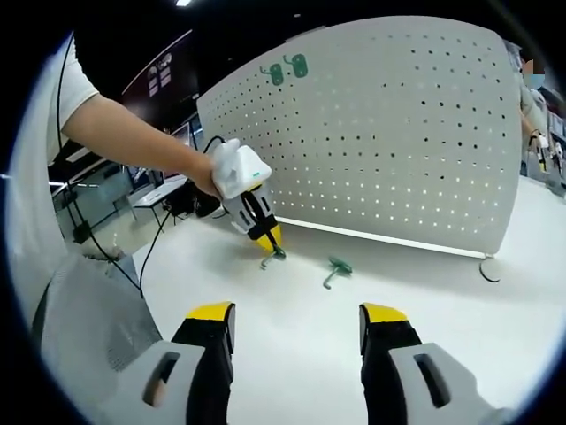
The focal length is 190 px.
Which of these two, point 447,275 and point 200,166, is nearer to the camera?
point 447,275

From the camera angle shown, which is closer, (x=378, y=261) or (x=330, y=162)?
(x=378, y=261)

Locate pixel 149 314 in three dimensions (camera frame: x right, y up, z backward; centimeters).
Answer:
(-26.9, -18.0, -23.4)

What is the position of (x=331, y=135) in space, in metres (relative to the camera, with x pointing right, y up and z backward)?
(0.060, 0.131, -0.275)

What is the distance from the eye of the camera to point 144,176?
11.483ft

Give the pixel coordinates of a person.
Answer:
(531, 106)

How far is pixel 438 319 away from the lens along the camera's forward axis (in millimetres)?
149

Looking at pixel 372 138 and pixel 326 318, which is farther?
pixel 372 138

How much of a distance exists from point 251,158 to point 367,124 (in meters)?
0.173

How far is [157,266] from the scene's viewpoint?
1.182 feet

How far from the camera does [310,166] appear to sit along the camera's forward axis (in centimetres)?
32.7

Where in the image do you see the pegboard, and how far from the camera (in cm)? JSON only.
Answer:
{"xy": [380, 150], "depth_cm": 24.0}

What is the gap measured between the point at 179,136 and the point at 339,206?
80.4 centimetres

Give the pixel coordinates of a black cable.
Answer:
(485,277)

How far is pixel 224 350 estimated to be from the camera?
66 millimetres

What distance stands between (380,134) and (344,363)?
0.291m

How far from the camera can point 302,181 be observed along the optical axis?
0.355 meters

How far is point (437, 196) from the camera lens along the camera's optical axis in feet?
0.704

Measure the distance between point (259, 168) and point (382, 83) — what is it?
211mm

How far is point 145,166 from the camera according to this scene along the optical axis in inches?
8.12
